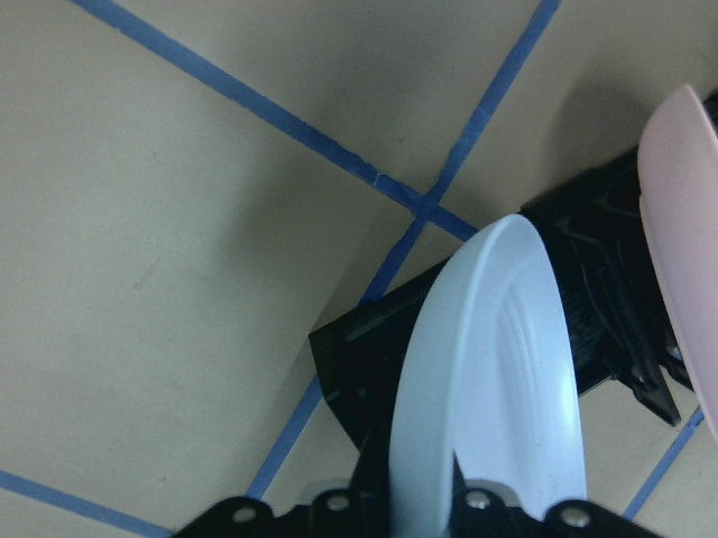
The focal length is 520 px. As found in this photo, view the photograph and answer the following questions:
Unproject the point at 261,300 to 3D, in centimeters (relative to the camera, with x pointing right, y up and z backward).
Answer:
(-5.2, -1.6, -27.2)

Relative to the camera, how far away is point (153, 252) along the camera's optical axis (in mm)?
256

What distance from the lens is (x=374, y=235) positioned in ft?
0.904

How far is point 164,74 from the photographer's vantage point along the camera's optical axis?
0.782ft

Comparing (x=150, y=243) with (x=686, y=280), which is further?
(x=150, y=243)

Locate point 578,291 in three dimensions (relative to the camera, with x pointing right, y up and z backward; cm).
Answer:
(11.2, -1.1, -27.0)

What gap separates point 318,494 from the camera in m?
0.113

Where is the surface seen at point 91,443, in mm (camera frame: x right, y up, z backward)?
(-143, -91, -274)

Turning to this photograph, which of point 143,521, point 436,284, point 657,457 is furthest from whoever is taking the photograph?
point 657,457

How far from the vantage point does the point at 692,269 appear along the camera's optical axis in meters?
0.170

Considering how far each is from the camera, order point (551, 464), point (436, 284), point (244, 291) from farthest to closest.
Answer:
1. point (244, 291)
2. point (551, 464)
3. point (436, 284)

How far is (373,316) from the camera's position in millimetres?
272

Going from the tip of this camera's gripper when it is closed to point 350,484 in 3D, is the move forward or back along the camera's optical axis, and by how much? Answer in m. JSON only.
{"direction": "back", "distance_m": 0.036}

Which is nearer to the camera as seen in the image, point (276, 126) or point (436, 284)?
point (436, 284)

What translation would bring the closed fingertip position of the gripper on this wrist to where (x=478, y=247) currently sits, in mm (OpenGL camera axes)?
(27, 65, -14)

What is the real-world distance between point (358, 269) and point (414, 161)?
64 mm

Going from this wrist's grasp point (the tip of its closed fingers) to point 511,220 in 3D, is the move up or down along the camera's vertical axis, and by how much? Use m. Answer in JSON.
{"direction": "up", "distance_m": 0.076}

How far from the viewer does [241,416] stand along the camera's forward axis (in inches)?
11.25

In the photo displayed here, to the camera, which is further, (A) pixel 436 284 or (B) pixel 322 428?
(B) pixel 322 428

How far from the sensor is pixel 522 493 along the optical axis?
9.13 inches

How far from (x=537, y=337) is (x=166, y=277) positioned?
0.183 metres

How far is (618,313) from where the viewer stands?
9.52 inches

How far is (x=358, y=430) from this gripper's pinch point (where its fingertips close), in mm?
58

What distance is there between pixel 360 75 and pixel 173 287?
14.1cm

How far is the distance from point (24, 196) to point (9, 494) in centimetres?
15.8

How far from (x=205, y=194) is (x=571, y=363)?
0.647ft

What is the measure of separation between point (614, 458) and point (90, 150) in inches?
14.13
